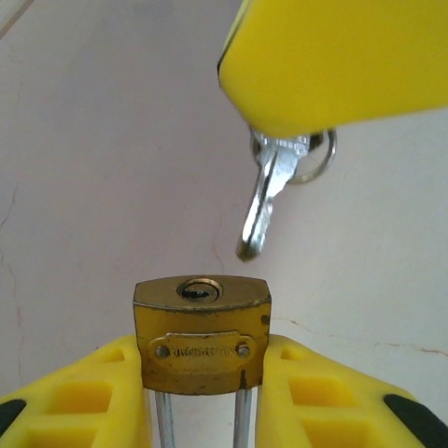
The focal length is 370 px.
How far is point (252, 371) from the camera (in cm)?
8.2
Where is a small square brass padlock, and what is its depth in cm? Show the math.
Location: (201, 326)
Edge pixels: (136, 335), (268, 335)
Size in pixels = 268 - 136 = 132 px
Actual size ≈ 2.9 cm
Distance = focal length * actual size / size in pixels = 370 * 2.9 / 132 = 8.1 cm
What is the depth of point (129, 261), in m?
0.285
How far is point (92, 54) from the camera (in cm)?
43.8
